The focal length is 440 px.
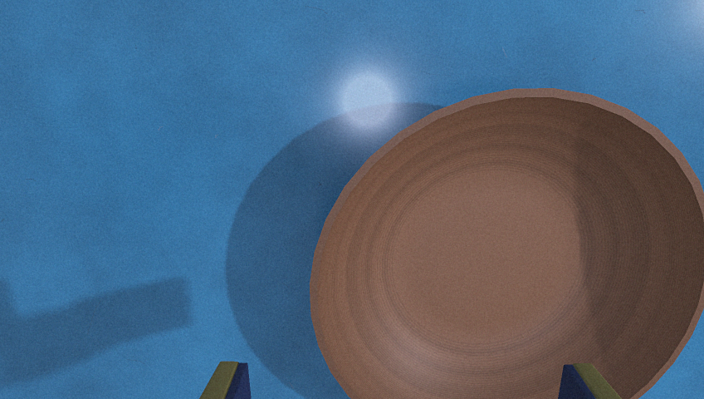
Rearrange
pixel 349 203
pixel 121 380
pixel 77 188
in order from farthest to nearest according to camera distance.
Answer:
1. pixel 121 380
2. pixel 77 188
3. pixel 349 203

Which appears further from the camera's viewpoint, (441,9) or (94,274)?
(94,274)

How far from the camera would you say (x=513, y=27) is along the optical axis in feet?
0.583

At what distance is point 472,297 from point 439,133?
8.6cm

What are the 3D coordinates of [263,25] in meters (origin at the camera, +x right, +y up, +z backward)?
(-0.035, 0.069, -0.175)

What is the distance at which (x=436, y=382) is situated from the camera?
0.209 meters

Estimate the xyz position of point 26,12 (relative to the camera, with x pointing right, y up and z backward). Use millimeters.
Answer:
(-126, 73, -171)

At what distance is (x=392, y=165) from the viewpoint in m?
0.169

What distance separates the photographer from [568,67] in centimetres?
18.3

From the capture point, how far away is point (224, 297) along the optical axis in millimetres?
210

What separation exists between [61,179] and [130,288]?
0.057 metres

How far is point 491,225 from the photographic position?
0.198 metres

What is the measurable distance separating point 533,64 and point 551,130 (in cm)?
3.1

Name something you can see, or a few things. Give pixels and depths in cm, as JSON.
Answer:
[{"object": "bowl", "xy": [511, 253], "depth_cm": 20.3}]

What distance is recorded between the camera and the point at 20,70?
17.7cm

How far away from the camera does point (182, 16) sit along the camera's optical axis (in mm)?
173

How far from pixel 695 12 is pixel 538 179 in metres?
0.089

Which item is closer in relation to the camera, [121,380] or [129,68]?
[129,68]
